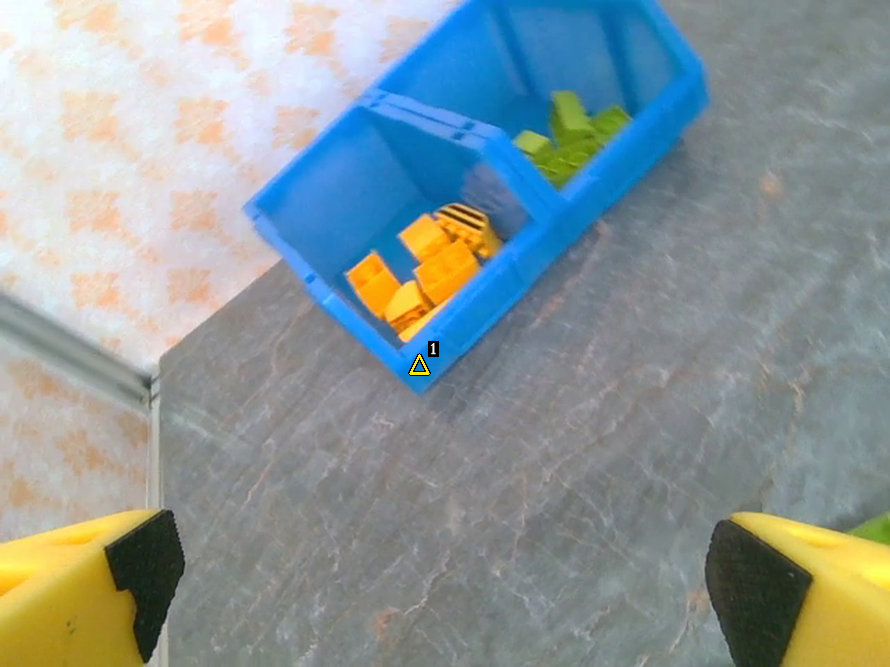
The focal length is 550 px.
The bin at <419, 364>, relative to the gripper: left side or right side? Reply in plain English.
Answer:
Relative to the end effector, the bin at <419, 364> falls on the left.
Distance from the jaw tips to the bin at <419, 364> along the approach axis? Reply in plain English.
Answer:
The approach depth from the fingertips to the bin at <419, 364> is about 256 mm.
